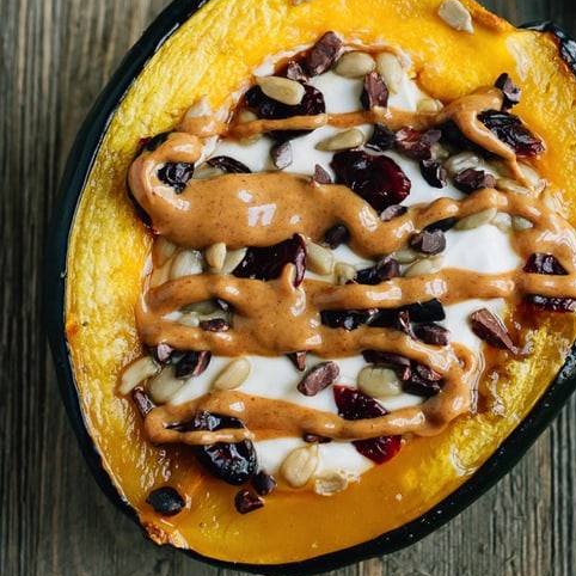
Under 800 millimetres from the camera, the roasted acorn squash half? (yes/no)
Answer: Yes
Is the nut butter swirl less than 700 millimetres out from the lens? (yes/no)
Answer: Yes
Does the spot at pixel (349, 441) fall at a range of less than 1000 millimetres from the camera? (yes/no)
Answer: Yes
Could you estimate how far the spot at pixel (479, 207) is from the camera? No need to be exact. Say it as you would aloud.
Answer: Four hundred thirty-three millimetres
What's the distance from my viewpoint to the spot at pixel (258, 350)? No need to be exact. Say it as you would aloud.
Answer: Four hundred twenty-nine millimetres
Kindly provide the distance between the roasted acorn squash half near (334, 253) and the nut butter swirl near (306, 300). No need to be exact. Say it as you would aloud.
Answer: Eleven millimetres
